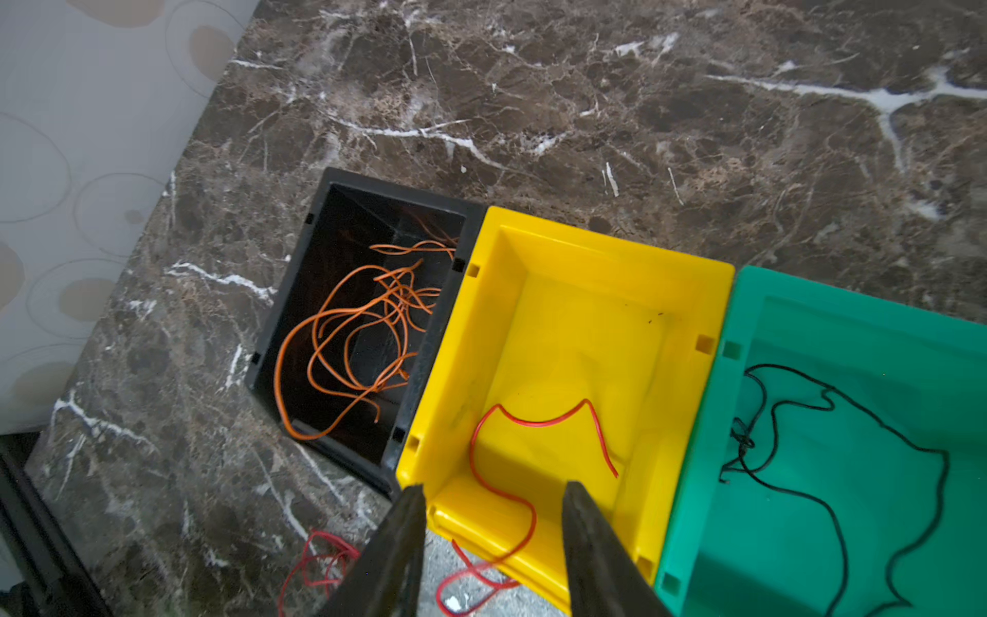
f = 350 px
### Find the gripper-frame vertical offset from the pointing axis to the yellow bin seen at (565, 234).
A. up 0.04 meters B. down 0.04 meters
A.

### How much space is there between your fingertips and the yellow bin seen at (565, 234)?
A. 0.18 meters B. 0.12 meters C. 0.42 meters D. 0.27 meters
B.

